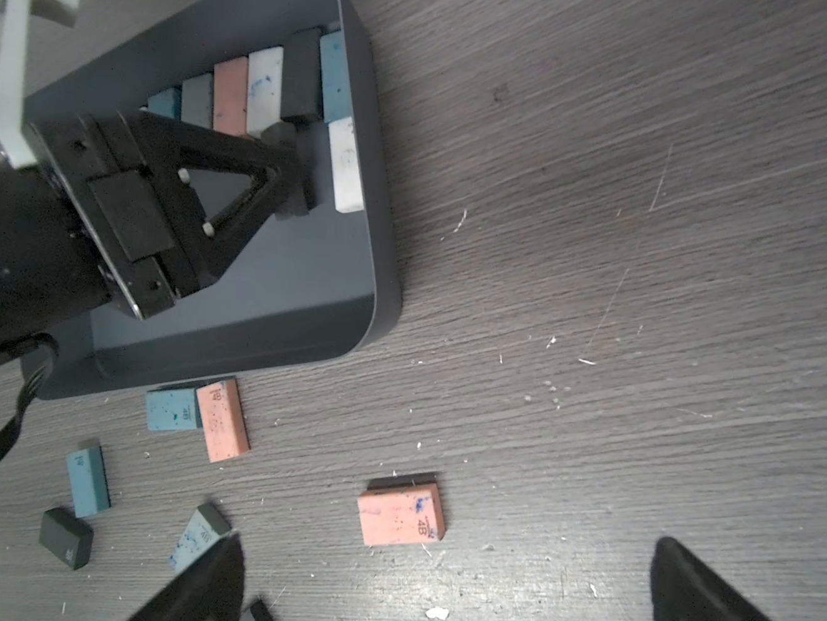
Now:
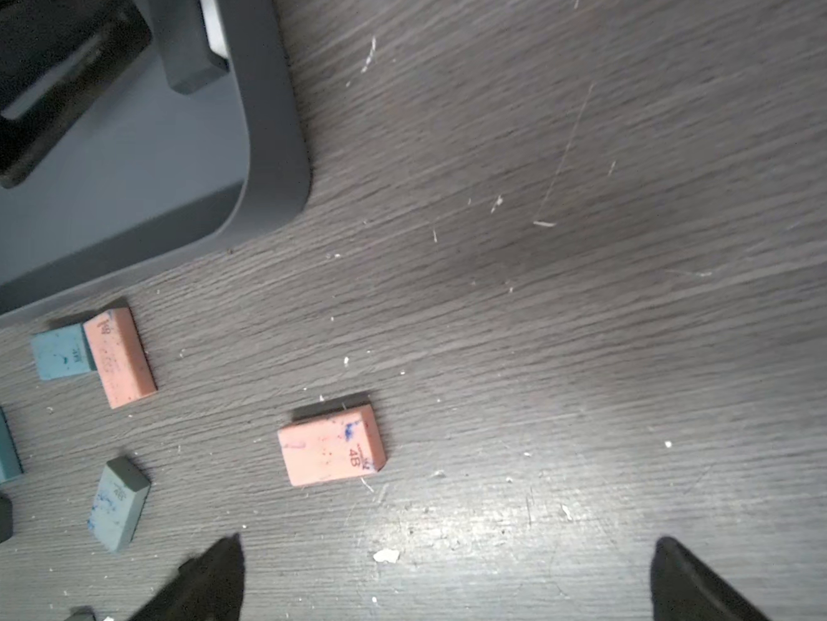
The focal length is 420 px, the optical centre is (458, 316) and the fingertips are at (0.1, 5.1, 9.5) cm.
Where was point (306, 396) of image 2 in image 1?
[381, 470]
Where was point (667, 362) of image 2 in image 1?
[677, 478]
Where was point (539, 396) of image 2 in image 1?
[576, 492]
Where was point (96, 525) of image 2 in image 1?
[178, 562]
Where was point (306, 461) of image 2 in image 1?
[379, 526]
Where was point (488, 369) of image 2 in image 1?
[536, 466]
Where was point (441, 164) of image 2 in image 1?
[510, 307]
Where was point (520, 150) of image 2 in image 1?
[571, 306]
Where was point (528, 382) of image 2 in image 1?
[568, 480]
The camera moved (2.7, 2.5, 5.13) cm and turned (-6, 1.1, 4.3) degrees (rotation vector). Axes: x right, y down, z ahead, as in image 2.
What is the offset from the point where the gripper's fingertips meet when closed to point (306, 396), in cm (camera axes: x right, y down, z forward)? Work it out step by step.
Same point in image 1: (381, 470)
Lens distortion: small
Without the rotation = (381, 470) rotated by (6, -1.1, -4.3) degrees = (385, 428)
Disparity in x = 385 − 306 = 79 px
Pixels from centre = 385 − 458 = -73 px
Depth = (focal length × move right − pixels from centre × move ahead) ÷ disparity = (420 × 2.7 − (-73) × 5.13) ÷ 79 = (1134 − (-374.49)) ÷ 79 = 1508.49 ÷ 79 = 19.1 cm
Right of the camera ≈ -6.9 cm
Down from the camera ≈ 3.4 cm
Offset = (right, down, depth) − fingertips = (-6.9, 3.4, 19.1) − (0.1, 5.1, 9.5) = (-7.0, -1.7, 9.6) cm
Between the fingers? no
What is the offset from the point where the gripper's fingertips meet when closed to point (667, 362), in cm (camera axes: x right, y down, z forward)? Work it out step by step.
Same point in image 1: (677, 478)
Lens distortion: small, but non-square pixels can throw off triangulation
Depth ≈ 13.8 cm
Right of the camera = (x − centre x) × depth ÷ focal length = (667 − 458) × 13.8 ÷ 420 = 6.9 cm
Down from the camera = (y − centre y) × depth ÷ focal length = (362 − 316) × 13.8 ÷ 420 = 1.5 cm
Offset = (right, down, depth) − fingertips = (6.9, 1.5, 13.8) − (0.1, 5.1, 9.5) = (6.8, -3.6, 4.3) cm
Between the fingers? no
